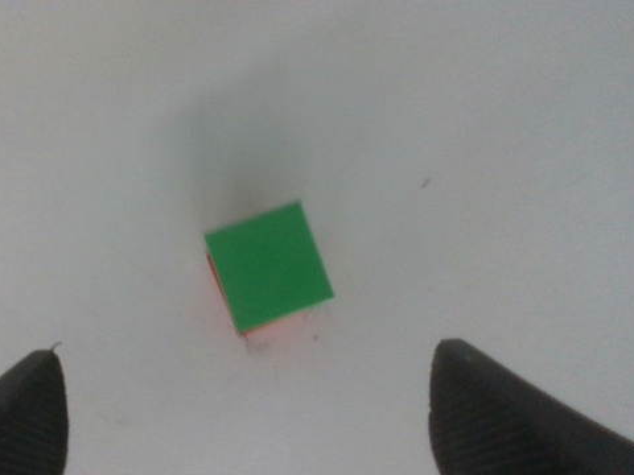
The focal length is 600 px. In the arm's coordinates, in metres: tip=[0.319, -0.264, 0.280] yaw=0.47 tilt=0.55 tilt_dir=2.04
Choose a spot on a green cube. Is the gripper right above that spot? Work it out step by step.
Green cube: at (263, 252)
Going straight down, the gripper lands at: (242, 355)
Offset right in the picture ≈ 0.011 m
Offset up in the picture ≈ 0.049 m
Picture right, in the arm's axes = (cos(yaw), sin(yaw)) = (cos(0.47), sin(0.47)) = (0.892, 0.453)
Picture up, in the arm's axes = (-sin(yaw), cos(yaw)) = (-0.453, 0.892)
Move = offset right × picture right + offset up × picture up = 0.011 × (0.892, 0.453) + 0.049 × (-0.453, 0.892) = (-0.012, 0.049) m
New position = tip + move = (0.319, -0.264) + (-0.012, 0.049) = (0.307, -0.215) m
Length of the move = √((-0.012)² + 0.049²) = 0.050 m
Lined up (within 0.02 m)? 0.050 ≥ 0.02, so no
